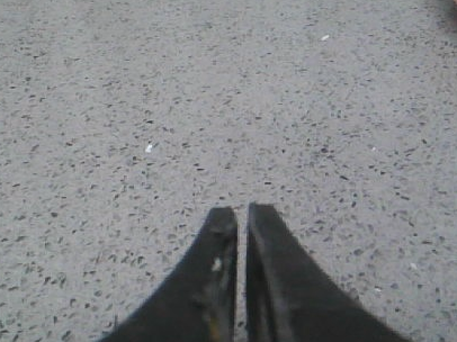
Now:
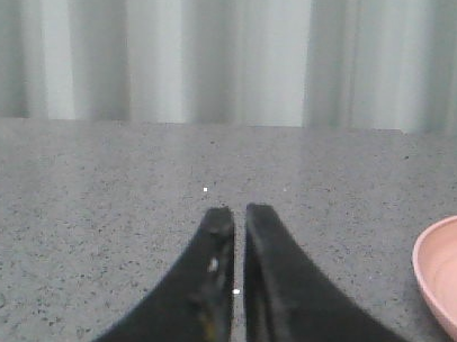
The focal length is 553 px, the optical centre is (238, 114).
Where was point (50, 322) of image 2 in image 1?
[37, 56]
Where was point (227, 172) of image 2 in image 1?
out of view
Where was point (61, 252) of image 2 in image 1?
[43, 0]
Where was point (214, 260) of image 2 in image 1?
on the gripper
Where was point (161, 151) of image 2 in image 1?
out of view
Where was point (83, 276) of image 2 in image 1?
[70, 18]
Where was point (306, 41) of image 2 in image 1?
out of view
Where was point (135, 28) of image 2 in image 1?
out of view
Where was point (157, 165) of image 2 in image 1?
out of view
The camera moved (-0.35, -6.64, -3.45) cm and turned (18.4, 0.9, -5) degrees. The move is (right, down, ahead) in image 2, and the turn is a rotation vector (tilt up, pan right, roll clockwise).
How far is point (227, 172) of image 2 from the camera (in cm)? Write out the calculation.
Match in image 1: out of view, so can't triangulate
Estimated depth ≈ 55.9 cm
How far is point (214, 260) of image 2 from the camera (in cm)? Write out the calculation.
Match in image 1: it moves with the camera, so can't triangulate
Estimated depth ≈ 8.7 cm
